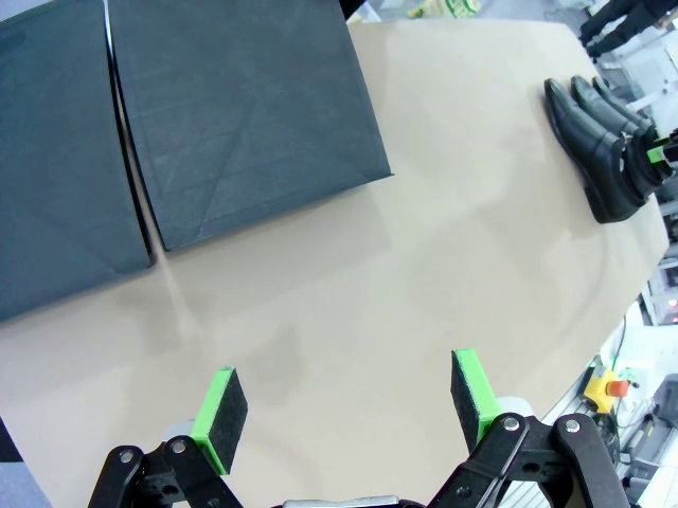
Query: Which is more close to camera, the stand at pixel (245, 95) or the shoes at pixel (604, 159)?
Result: stand
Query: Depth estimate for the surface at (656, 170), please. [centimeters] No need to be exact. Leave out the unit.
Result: 46
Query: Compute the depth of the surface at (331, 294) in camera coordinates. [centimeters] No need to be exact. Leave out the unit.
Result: 38
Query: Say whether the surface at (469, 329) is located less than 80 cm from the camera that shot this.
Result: Yes.
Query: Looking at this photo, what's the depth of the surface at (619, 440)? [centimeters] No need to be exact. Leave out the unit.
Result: 69
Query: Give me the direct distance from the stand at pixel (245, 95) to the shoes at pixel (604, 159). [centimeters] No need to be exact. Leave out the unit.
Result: 55
